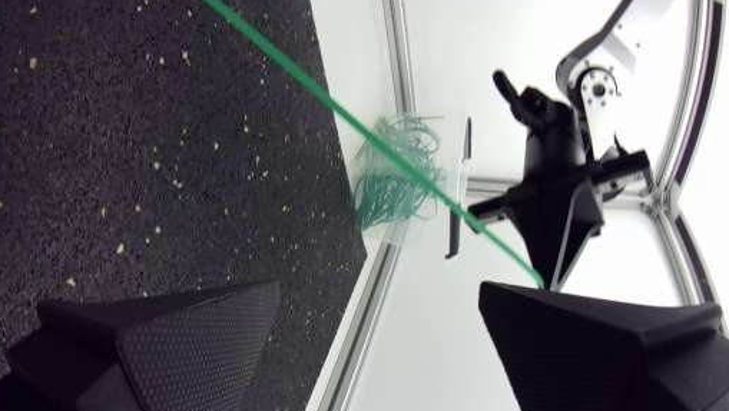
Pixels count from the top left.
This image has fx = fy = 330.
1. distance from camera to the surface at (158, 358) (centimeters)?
4.7
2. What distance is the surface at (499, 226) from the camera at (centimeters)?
76.6
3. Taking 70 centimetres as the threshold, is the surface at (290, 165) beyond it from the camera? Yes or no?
No
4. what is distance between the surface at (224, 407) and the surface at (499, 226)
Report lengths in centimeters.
79.2
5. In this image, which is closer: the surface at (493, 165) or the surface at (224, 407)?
surface at (224, 407)
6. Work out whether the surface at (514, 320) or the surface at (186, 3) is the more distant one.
surface at (186, 3)
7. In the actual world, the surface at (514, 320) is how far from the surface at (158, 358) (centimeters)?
8.2
